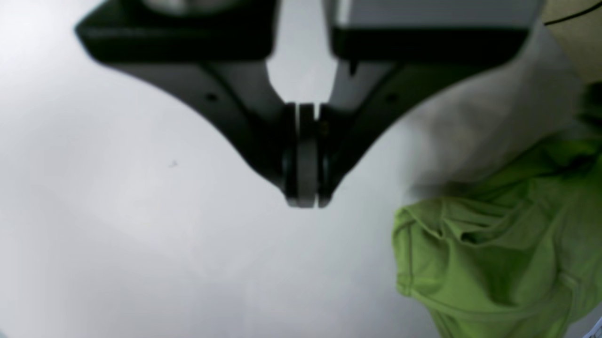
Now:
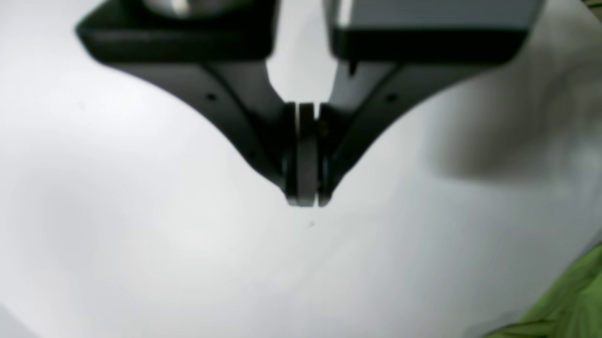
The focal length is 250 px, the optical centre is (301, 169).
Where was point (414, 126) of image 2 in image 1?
[299, 75]
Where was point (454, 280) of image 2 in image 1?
[323, 244]
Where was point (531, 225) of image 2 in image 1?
[399, 197]
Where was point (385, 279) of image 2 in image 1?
[256, 237]
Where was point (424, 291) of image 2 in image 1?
[294, 252]
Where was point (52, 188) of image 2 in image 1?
out of view
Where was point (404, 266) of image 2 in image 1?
[277, 225]
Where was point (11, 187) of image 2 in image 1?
out of view
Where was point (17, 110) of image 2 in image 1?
out of view
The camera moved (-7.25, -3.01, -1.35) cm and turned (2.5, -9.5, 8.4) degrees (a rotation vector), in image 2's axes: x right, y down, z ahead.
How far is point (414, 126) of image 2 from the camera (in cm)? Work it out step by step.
In image 1: (299, 75)
Lens distortion: small
Without the rotation = (299, 75) rotated by (-2.5, 9.5, -8.4) degrees = (327, 85)
Parallax in x = 327 - 414 = -87 px
Pixels from centre = 327 - 301 = 26 px
Depth = (focal length * move right - pixels from centre * move ahead) / parallax = (250 * (-7.25) - 26 * (-1.35)) / (-87) = (-1812.5 - (-35.1)) / (-87) = -1777.4 / (-87) = 20.4 cm
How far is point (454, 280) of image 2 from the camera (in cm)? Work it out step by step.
In image 1: (323, 244)
Lens distortion: small
Without the rotation = (323, 244) rotated by (-2.5, 9.5, -8.4) degrees = (379, 251)
Parallax in x = 379 - 454 = -75 px
Pixels from centre = 379 - 301 = 78 px
Depth = (focal length * move right - pixels from centre * move ahead) / parallax = (250 * (-7.25) - 78 * (-1.35)) / (-75) = (-1812.5 - (-105.3)) / (-75) = -1707.2 / (-75) = 22.8 cm
